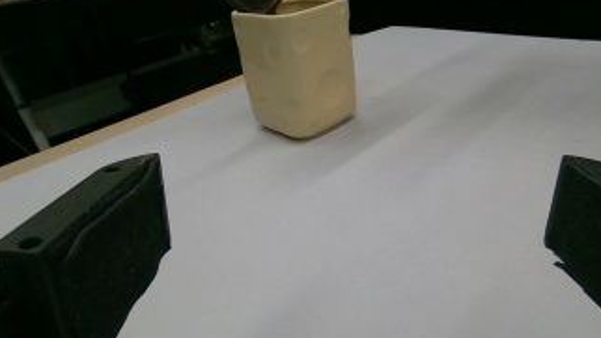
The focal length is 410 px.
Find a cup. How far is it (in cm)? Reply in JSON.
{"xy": [293, 42], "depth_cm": 31.7}
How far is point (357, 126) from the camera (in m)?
0.38
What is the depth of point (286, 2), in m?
0.38
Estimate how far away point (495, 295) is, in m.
0.20
